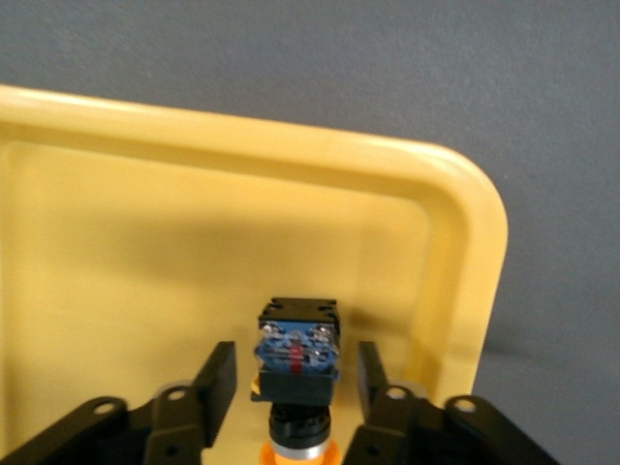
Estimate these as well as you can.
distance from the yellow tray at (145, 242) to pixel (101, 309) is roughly 5 centimeters
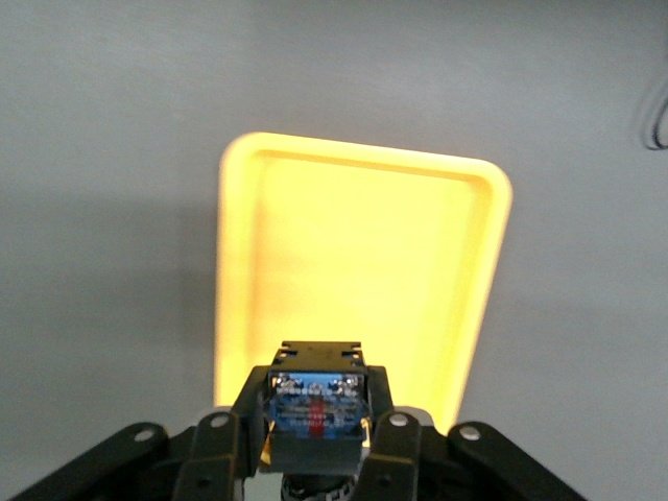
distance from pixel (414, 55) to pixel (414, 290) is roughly 23 centimeters
